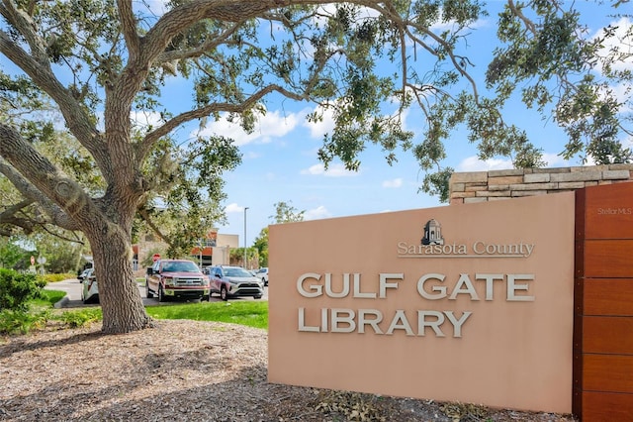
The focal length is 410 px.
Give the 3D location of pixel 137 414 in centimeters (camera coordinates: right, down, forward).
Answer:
(-189, 215, 434)

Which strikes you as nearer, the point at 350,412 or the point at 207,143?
the point at 350,412

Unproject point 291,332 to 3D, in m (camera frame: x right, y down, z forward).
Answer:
(-0.28, 1.35, 4.58)

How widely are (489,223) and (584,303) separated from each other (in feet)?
3.65

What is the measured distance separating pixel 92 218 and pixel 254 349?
12.3 ft

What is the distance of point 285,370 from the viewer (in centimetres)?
460

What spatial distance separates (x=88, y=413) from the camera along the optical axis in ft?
14.5

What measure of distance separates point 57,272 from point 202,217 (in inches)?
1843

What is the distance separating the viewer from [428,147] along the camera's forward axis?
9.46 m

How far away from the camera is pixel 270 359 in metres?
4.67

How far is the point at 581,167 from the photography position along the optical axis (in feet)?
16.0

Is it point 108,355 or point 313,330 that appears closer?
point 313,330

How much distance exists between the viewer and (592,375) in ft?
12.6

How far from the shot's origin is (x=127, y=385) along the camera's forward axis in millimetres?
5121

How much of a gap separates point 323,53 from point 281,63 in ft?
2.99

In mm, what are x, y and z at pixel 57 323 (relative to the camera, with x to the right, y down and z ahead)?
(-5841, 2535, 9266)

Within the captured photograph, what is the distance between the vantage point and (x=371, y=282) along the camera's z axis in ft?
14.3

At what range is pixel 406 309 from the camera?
4.26m

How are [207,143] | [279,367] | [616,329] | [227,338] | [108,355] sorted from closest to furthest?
[616,329] → [279,367] → [108,355] → [227,338] → [207,143]

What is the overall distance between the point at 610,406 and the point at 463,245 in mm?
1959

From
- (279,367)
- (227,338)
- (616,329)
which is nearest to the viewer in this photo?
(616,329)

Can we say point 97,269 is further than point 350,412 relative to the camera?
Yes

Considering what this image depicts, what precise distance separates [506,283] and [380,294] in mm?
1249
